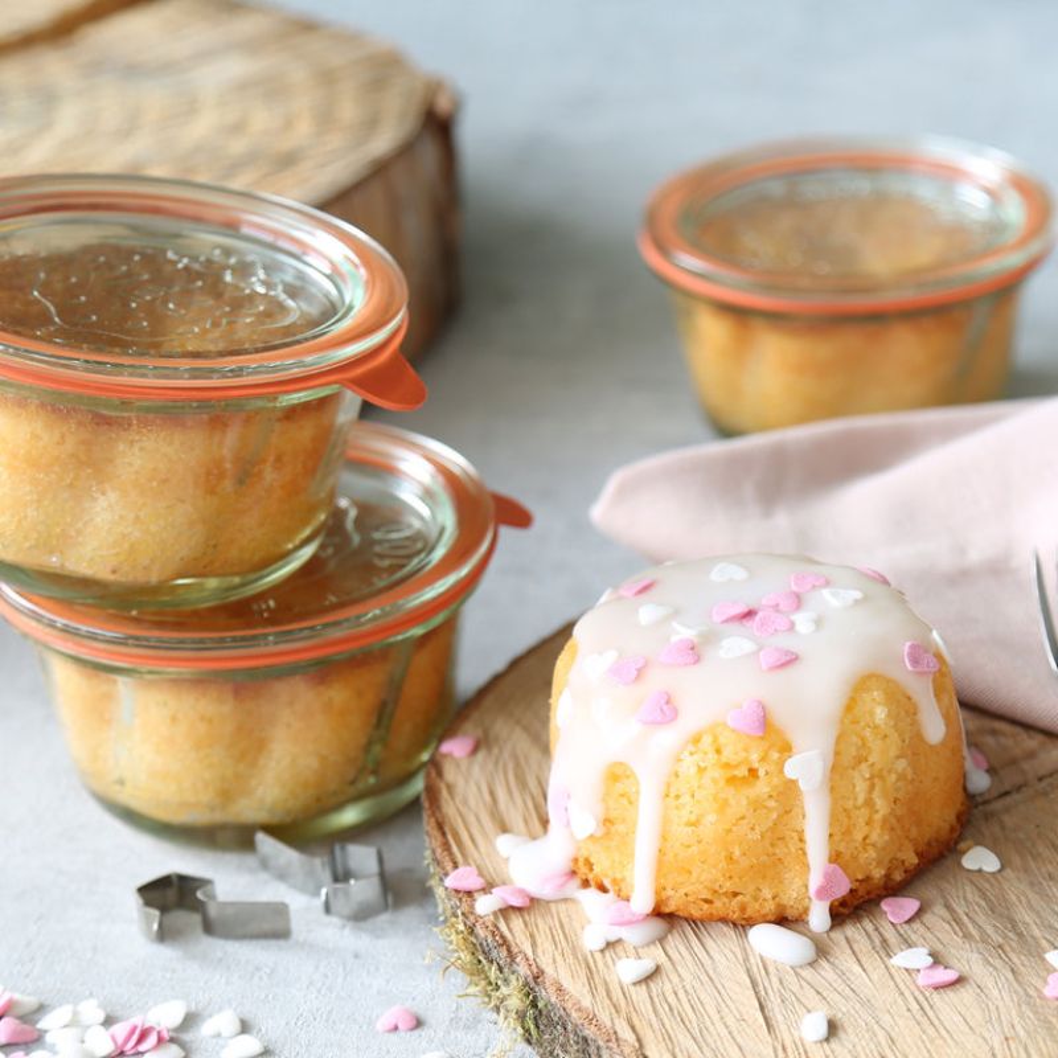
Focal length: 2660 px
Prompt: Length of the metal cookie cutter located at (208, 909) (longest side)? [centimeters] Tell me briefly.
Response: The overall length of the metal cookie cutter located at (208, 909) works out to 3.2 cm.

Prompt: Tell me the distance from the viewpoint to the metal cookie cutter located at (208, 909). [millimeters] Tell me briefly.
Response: Looking through the camera, the metal cookie cutter located at (208, 909) is about 549 mm away.

